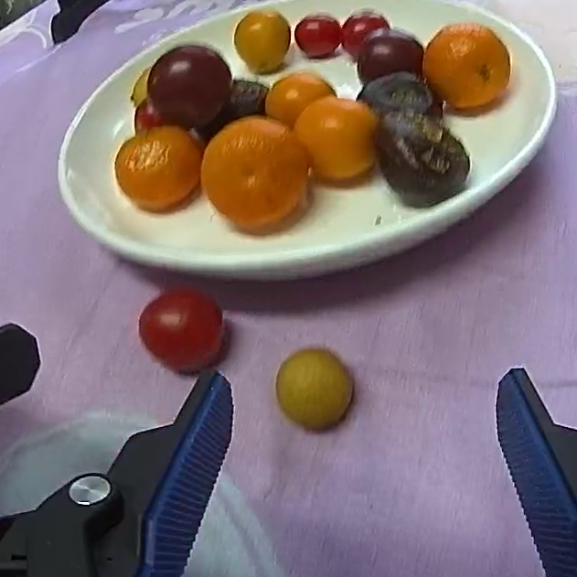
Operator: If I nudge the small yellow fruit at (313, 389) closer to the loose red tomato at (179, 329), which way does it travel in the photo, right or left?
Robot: Left
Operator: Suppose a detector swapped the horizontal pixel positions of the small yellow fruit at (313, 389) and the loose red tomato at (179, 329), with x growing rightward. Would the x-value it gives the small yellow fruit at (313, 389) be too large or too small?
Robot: Too small
